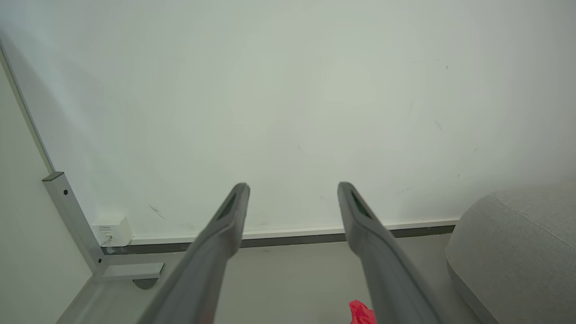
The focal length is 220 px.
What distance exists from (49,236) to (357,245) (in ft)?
2.28

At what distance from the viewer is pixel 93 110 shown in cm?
56.0

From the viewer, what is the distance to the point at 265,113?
60.1 cm

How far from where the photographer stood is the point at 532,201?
44.2 cm

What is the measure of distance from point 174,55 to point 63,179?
0.40 m

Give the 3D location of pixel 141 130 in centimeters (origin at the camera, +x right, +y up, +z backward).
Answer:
(-40.6, 11.4, -59.3)

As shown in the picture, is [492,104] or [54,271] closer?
[54,271]

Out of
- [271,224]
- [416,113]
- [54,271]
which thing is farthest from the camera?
[271,224]

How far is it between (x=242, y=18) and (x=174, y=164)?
430mm

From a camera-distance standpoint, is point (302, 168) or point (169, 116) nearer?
point (169, 116)

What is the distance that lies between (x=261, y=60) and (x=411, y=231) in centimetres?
79.2

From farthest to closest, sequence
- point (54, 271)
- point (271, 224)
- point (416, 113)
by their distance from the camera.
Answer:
point (271, 224) → point (416, 113) → point (54, 271)

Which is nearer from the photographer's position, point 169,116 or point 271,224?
point 169,116

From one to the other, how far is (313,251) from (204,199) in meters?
0.42

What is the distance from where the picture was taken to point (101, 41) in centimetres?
49.9

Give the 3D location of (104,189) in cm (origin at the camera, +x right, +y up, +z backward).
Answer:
(-56.6, -5.3, -65.6)

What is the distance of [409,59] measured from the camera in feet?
1.88

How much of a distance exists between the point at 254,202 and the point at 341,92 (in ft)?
1.40

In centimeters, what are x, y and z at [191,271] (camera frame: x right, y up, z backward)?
(-2.9, -3.0, -6.5)

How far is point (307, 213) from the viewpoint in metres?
0.76

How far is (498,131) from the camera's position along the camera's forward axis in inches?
26.80

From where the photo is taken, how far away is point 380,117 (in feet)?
2.08

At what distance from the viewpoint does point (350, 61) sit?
1.850 ft
